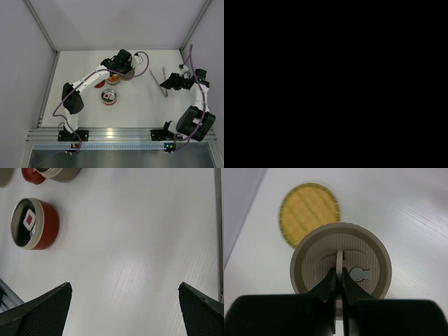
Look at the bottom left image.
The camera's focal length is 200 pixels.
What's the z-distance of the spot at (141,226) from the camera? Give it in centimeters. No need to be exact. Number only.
32
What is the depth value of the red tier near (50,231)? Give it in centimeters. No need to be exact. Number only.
44
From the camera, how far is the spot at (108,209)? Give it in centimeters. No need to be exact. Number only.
37
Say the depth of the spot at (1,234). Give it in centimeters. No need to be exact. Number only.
64
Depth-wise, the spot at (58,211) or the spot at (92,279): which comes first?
spot at (92,279)
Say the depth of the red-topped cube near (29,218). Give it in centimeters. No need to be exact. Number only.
48
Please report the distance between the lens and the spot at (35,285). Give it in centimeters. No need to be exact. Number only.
51
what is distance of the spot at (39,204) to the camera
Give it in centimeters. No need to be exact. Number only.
44
